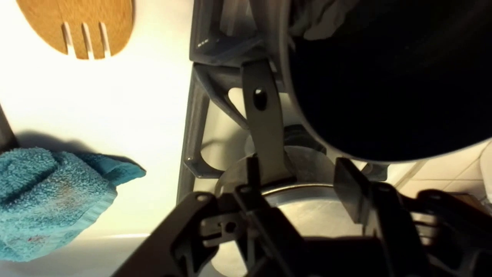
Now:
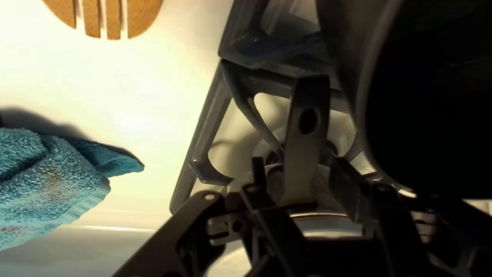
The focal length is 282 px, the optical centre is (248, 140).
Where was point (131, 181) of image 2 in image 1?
[136, 187]
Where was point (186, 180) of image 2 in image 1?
[186, 179]
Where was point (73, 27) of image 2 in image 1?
[66, 53]
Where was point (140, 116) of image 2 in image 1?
[134, 124]
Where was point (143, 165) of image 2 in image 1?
[144, 170]
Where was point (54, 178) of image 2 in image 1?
[66, 186]
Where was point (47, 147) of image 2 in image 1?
[58, 161]
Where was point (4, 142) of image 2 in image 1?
[22, 159]
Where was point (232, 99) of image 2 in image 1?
[209, 97]
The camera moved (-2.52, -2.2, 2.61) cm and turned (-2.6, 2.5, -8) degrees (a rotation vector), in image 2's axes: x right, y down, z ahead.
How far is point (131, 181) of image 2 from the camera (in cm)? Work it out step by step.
In image 1: (136, 187)
Lens distortion: small
Without the rotation = (136, 187) rotated by (2.6, -2.5, 8) degrees = (117, 158)
Shift in y = 158 - 181 = -23 px
Pixels from centre = 158 - 140 = 18 px
Depth = (focal length * move down - pixels from centre * move ahead) / shift = (282 * (-2.2) - 18 * 2.61) / (-23) = (-620.4 - 46.98) / (-23) = -667.38 / (-23) = 29.0 cm
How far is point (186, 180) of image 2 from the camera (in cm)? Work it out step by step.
In image 1: (186, 179)
Lens distortion: small
Without the rotation = (186, 179) rotated by (2.6, -2.5, 8) degrees = (169, 157)
Shift in y = 157 - 180 = -23 px
Pixels from centre = 157 - 140 = 17 px
Depth = (focal length * move down - pixels from centre * move ahead) / shift = (282 * (-2.2) - 17 * 2.61) / (-23) = (-620.4 - 44.37) / (-23) = -664.77 / (-23) = 28.9 cm
